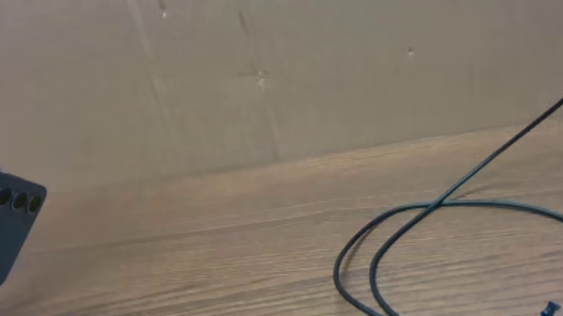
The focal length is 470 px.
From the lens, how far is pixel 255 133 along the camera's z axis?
65.9 centimetres

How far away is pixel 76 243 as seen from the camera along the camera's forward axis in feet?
1.924

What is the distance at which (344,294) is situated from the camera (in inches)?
14.38

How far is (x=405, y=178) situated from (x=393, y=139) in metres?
0.107

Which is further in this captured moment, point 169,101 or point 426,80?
point 169,101

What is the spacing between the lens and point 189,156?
69.3 cm

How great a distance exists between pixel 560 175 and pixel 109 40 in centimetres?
56.8

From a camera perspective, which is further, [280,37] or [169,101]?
[169,101]

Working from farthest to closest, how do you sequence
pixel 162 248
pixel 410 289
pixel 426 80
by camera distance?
pixel 426 80
pixel 162 248
pixel 410 289

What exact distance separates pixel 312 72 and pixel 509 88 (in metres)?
0.245

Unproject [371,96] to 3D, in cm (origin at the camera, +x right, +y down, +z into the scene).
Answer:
(11.7, -7.8, 60.8)

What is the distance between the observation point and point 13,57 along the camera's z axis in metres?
0.682

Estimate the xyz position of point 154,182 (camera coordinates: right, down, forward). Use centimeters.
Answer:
(-18.8, 3.8, 71.3)

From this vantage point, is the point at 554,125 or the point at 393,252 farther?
the point at 554,125

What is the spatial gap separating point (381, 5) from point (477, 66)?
138 mm

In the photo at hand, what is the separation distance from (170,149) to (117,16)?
0.191 m

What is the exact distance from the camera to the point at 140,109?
678 mm

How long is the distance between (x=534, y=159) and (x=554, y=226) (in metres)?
0.126

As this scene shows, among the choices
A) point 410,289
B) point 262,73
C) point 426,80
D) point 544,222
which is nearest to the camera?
point 410,289

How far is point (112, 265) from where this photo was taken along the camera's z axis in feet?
1.689

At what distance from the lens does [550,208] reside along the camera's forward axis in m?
0.412

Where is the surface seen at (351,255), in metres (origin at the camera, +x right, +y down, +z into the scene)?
(0.064, 0.089, 0.426)

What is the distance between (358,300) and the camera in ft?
1.209
